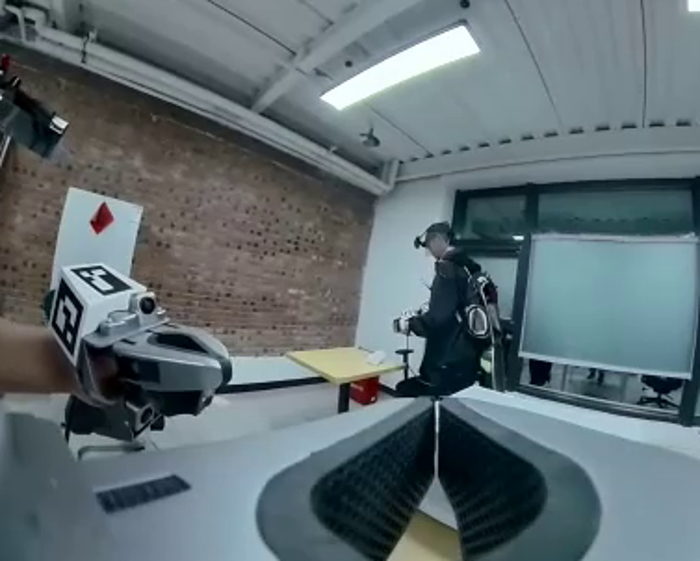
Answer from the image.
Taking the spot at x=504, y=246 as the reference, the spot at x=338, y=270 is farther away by 0.94 m.
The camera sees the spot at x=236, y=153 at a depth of 2.74 m.
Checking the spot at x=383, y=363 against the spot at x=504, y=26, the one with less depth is the spot at x=504, y=26.
